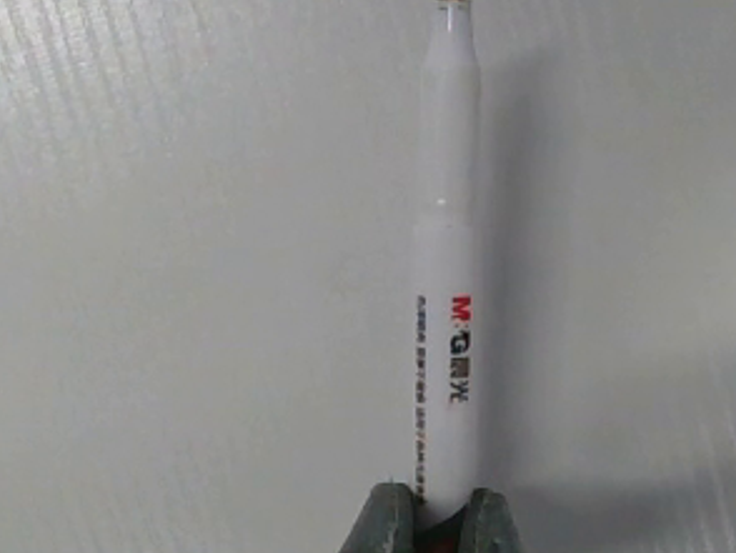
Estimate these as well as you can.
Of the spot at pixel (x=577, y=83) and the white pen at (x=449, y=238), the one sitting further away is the spot at pixel (x=577, y=83).
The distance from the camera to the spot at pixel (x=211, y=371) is 16.3 centimetres.
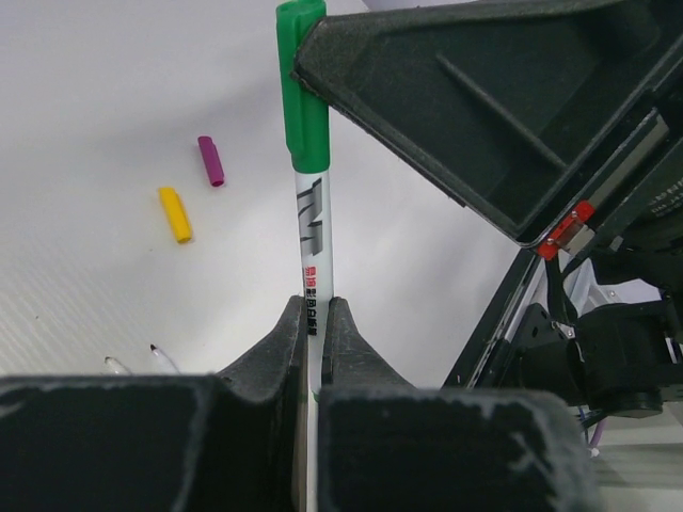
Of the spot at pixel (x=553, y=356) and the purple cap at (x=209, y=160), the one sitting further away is the spot at pixel (x=553, y=356).
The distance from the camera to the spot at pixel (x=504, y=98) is 11.2 centimetres.
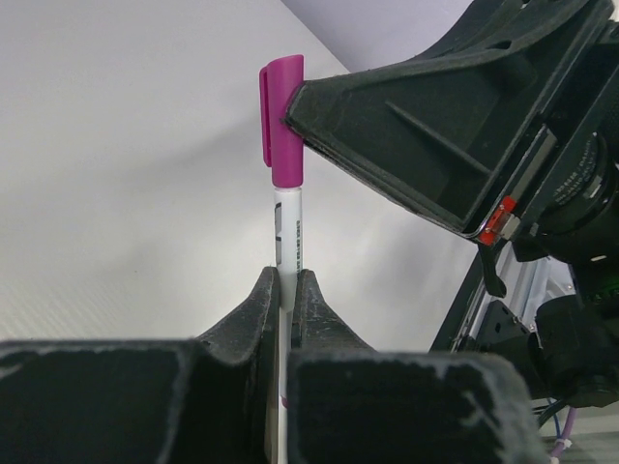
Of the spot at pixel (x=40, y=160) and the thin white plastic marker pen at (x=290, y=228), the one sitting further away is the spot at pixel (x=40, y=160).
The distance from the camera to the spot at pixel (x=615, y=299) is 21.3 centimetres.
